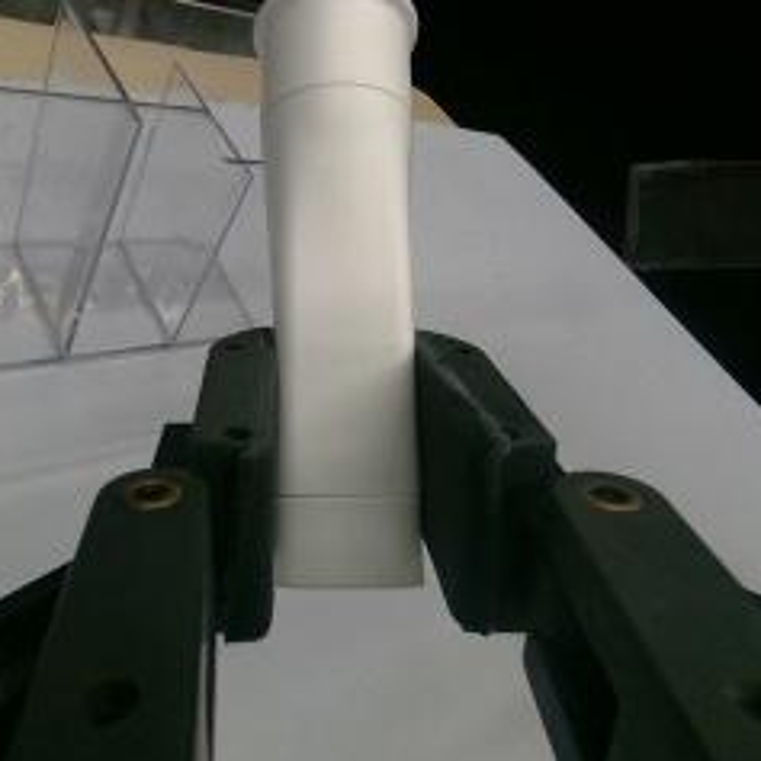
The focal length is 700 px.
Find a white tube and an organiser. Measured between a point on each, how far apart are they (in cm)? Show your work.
White tube: pixel (332, 43), depth ≈ 9.3 cm
Organiser: pixel (72, 181), depth ≈ 17.8 cm
Offset across the image ≈ 6.2 cm
Depth offset = 17.8 − 9.3 = 8.5 cm
Distance = √(offset across the image² + depth offset²) = √(6.2² + 8.5²) = 10.5 cm
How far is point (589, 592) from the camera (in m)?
0.06
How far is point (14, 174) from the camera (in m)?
0.17
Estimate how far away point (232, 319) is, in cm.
27.8
